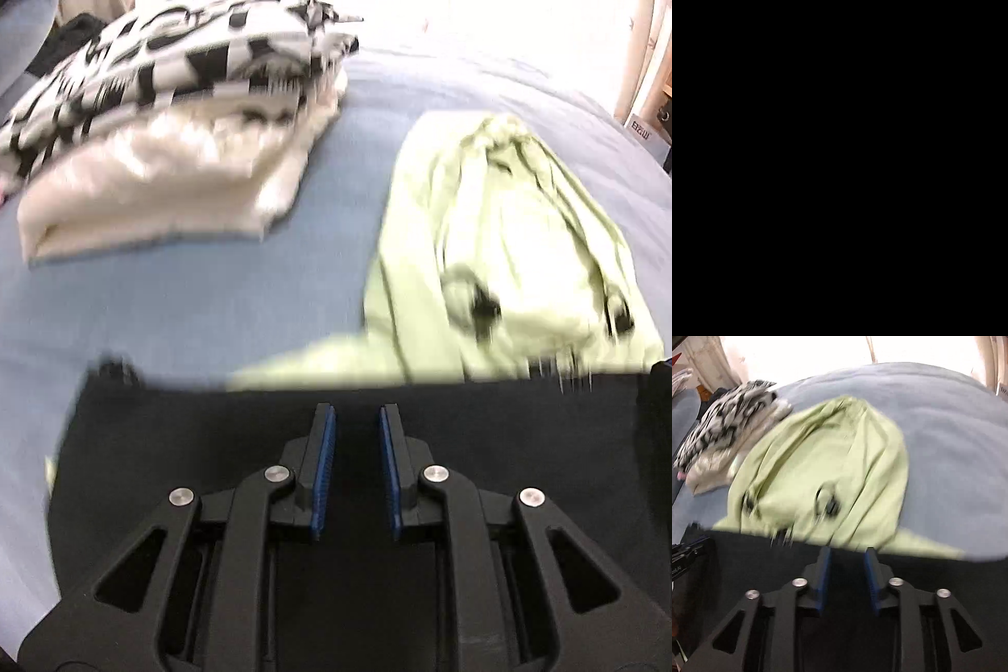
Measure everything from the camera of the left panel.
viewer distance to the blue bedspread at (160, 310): 0.180 m
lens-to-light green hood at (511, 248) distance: 0.197 m
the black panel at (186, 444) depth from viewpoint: 0.138 m
